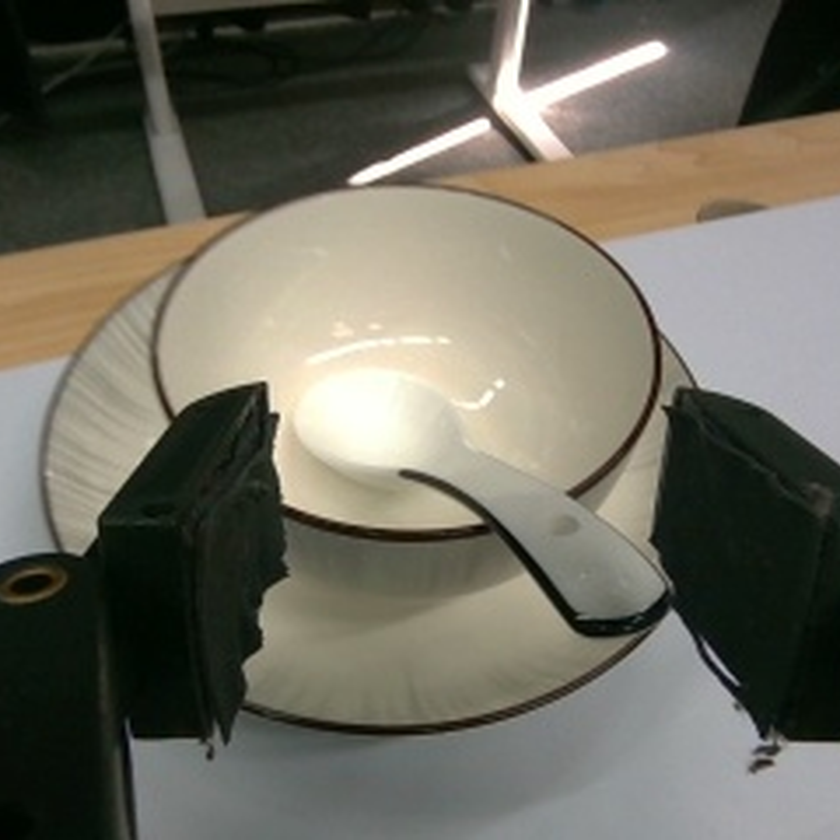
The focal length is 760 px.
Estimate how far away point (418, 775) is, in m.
0.176
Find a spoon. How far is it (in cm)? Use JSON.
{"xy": [379, 428], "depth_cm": 20.9}
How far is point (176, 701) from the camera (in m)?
0.074
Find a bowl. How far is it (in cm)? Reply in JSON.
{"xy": [421, 281], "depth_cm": 21.6}
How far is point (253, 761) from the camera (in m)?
0.176
